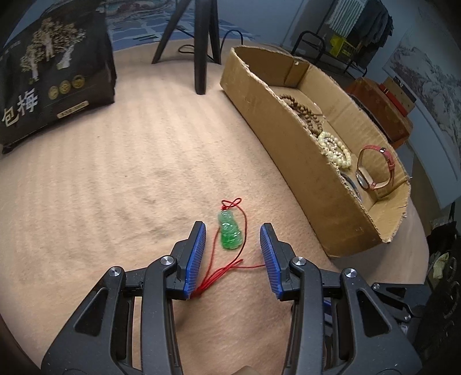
**Question:** Turning the camera which way, right or left, would fail to move the tan fuzzy cloth located at (115, 184) toward the centre of the frame?
**Answer:** Right

**Question:** Taking max over x of the image's centre point and the tan fuzzy cloth located at (115, 184), which would be picked, the object or the centre?
**Answer:** The centre

